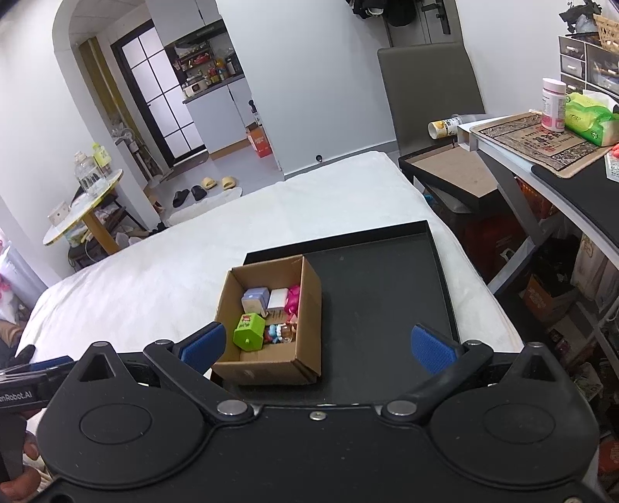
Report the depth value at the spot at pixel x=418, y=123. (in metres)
0.9 m.

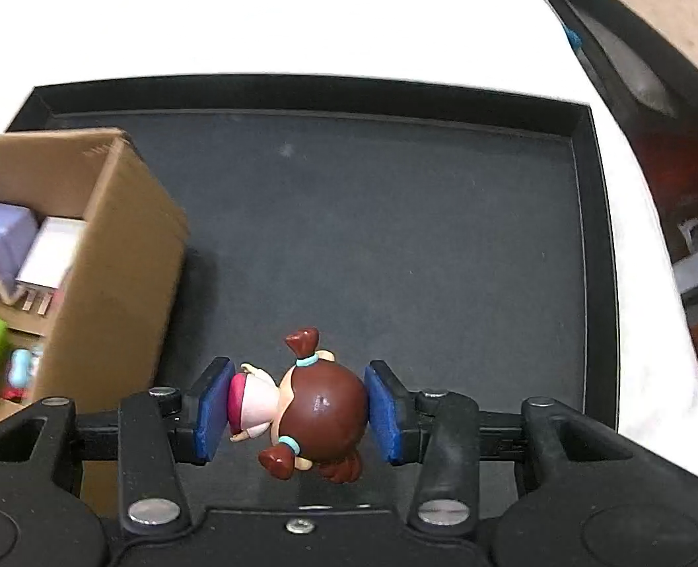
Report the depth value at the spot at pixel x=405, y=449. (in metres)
0.1 m.

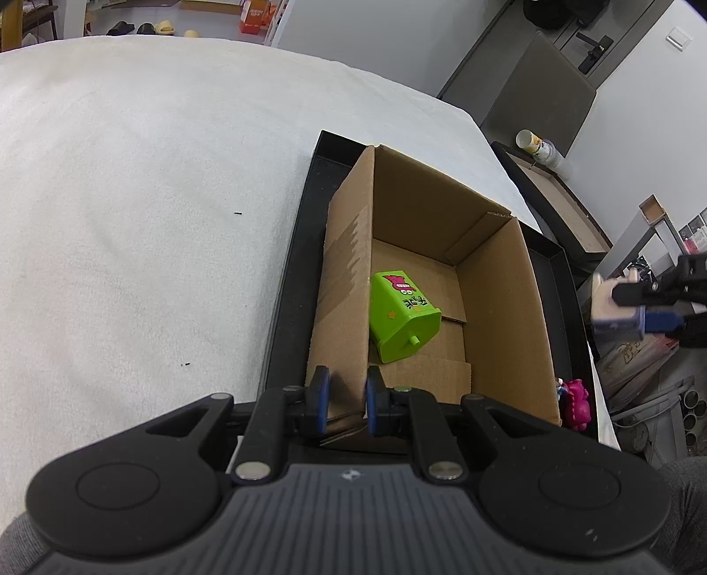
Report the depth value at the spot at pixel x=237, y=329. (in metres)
0.2 m.

